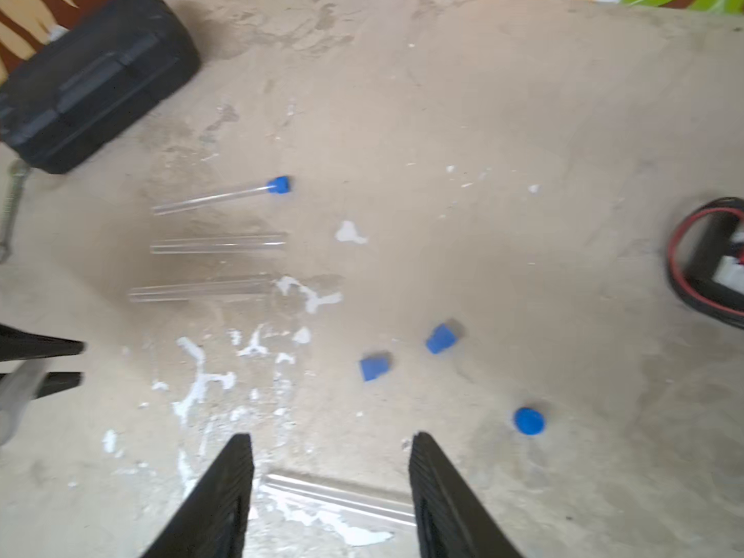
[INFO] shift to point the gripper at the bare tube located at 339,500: Right: 1 centimeter, down: 17 centimeters.
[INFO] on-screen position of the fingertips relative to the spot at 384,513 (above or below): Above.
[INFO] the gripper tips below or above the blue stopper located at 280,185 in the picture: Below.
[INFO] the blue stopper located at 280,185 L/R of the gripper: Left.
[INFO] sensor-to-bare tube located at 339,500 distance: 25 centimeters.
